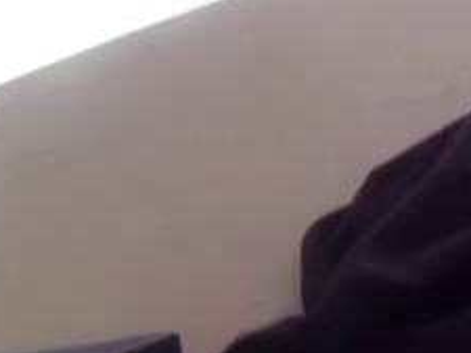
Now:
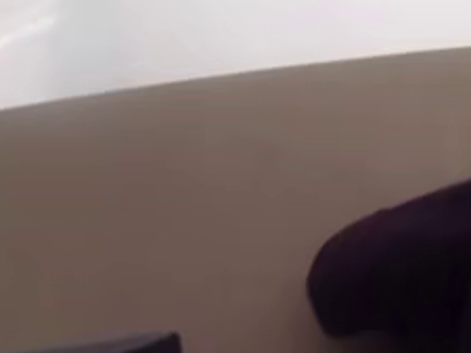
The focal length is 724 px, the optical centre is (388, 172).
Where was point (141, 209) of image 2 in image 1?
[265, 81]
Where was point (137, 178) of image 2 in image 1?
[259, 59]
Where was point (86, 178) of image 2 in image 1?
[214, 69]
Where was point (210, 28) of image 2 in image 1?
out of view
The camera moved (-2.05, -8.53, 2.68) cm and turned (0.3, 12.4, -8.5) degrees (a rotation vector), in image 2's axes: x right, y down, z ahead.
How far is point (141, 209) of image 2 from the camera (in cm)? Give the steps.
In image 1: (265, 81)
Lens distortion: too large to triangulate
Estimated depth ~ 35.4 cm
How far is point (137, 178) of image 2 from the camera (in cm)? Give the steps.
In image 1: (259, 59)
Lens distortion: too large to triangulate
Estimated depth ~ 36.7 cm
